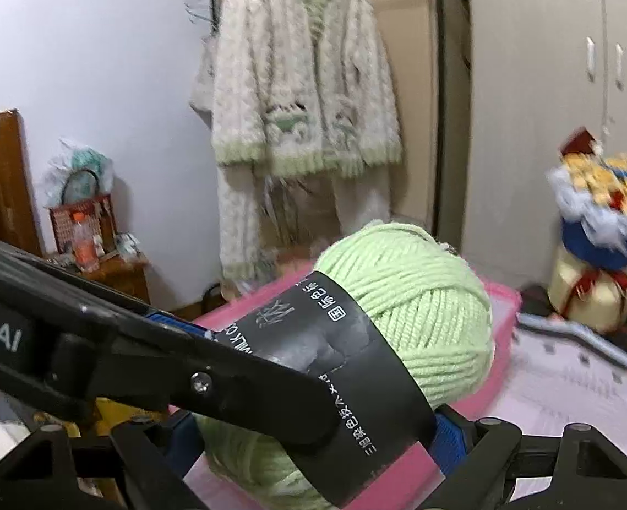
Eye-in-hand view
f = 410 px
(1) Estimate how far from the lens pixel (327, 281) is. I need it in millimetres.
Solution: 126
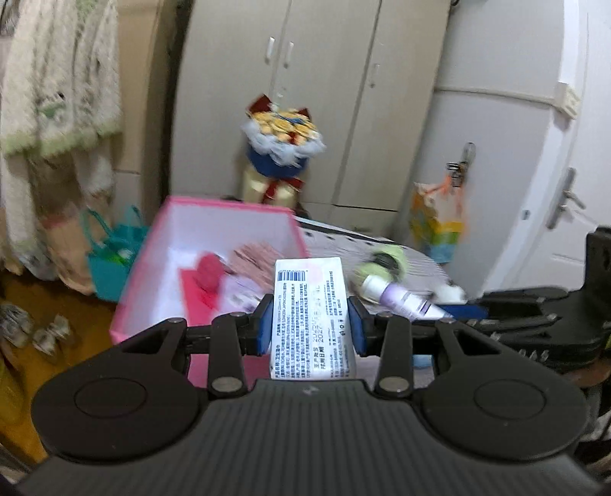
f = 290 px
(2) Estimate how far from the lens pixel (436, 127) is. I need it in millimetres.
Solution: 1132
